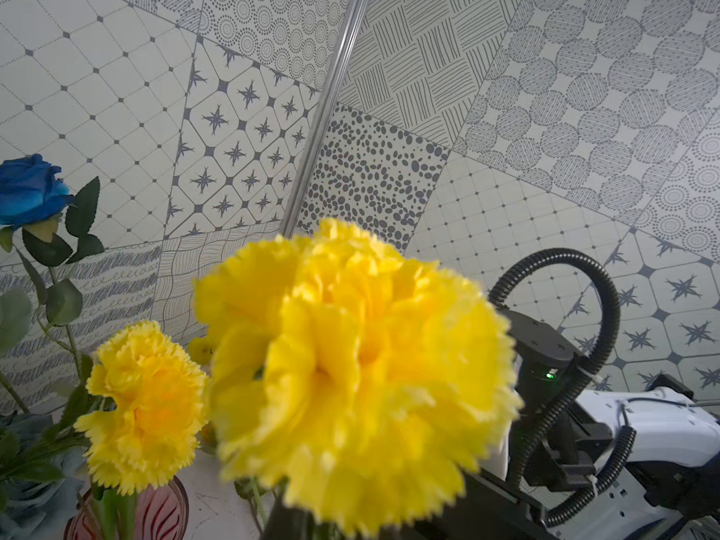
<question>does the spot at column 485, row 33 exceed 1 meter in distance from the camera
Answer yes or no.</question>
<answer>no</answer>
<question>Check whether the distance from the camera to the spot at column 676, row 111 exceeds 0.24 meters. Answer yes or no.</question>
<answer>yes</answer>
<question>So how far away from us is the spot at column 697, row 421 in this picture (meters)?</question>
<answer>0.401</answer>
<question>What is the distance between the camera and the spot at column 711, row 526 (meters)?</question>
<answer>1.010</answer>
